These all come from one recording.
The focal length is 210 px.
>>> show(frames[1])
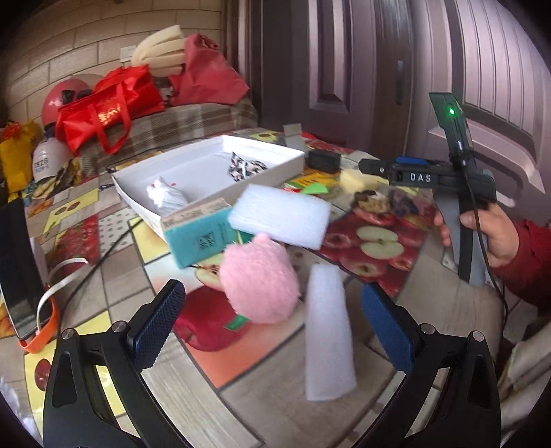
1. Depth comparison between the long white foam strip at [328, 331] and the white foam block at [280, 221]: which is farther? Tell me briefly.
Looks like the white foam block.
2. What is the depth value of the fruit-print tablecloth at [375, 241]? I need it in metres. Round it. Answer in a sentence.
I'd say 0.24 meters.
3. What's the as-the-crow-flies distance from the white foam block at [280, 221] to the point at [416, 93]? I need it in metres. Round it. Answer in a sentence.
It comes to 0.70 meters.
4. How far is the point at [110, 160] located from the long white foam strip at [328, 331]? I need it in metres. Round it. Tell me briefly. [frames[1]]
Somewhere around 0.80 meters.
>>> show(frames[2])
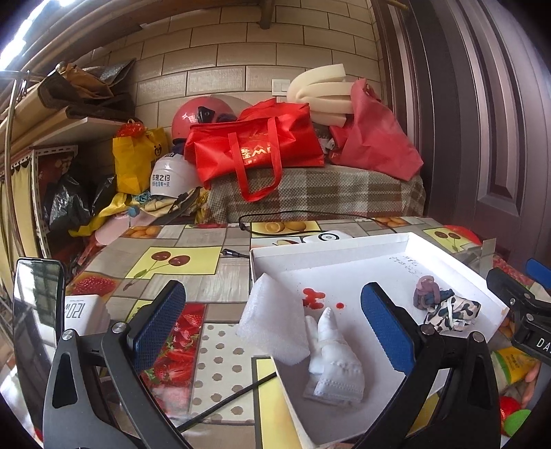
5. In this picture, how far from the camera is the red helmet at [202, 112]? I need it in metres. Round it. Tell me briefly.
Maybe 0.61 meters.
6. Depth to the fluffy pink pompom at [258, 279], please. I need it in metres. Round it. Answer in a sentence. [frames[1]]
It's 0.16 meters away.
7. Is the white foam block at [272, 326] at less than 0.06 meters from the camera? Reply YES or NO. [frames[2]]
NO
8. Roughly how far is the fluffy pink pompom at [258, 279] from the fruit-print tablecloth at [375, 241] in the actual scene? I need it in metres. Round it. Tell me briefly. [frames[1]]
Straight line: 0.17 meters.
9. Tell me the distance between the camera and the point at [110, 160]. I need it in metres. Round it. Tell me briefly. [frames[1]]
0.55 meters, roughly.
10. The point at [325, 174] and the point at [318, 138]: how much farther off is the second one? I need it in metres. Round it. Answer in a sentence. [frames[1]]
That's about 0.48 meters.
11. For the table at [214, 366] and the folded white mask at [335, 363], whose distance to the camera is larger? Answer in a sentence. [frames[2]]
The table is further away.
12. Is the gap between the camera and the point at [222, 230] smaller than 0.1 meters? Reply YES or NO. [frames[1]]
NO
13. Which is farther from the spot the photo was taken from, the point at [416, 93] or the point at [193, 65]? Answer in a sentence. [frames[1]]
The point at [193, 65] is more distant.
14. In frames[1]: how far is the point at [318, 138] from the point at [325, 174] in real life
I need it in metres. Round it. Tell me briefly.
Roughly 0.57 meters.
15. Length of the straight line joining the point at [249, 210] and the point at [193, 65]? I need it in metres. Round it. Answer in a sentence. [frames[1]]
I get 0.74 meters.
